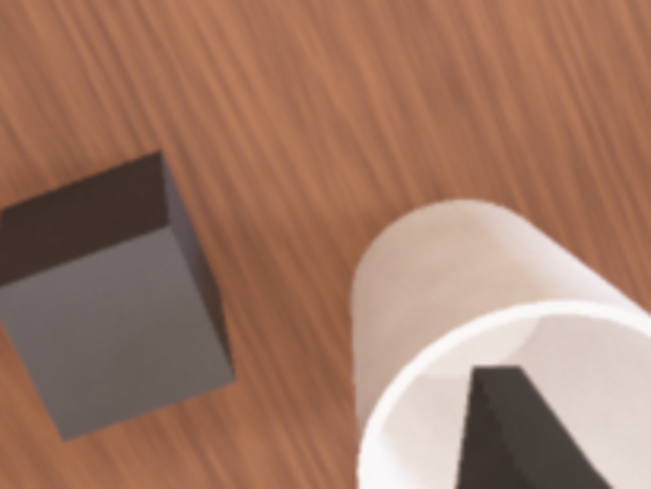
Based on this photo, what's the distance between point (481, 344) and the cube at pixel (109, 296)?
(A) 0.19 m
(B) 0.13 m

B

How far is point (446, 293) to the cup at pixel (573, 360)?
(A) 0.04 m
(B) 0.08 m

B

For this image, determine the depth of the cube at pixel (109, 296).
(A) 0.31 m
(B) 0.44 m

A

